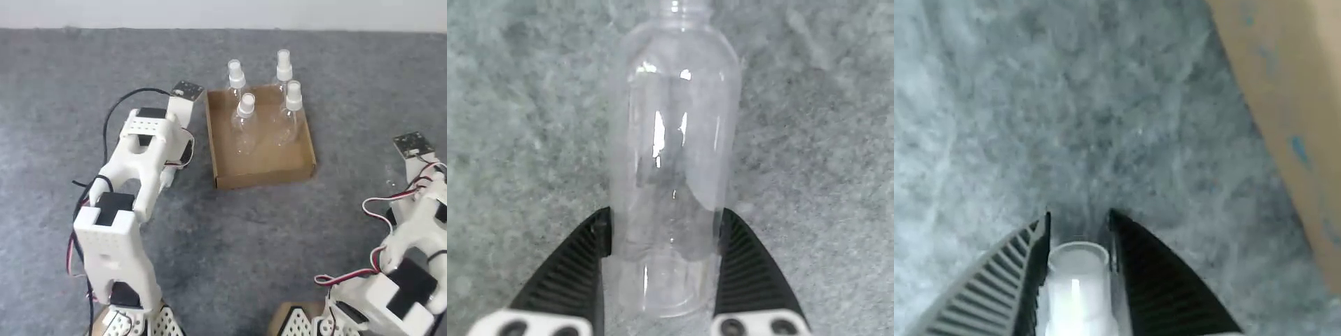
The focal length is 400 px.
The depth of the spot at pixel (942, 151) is 11.8 centimetres.
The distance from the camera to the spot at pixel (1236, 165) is 12.0 centimetres.
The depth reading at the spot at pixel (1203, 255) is 12.9 centimetres.
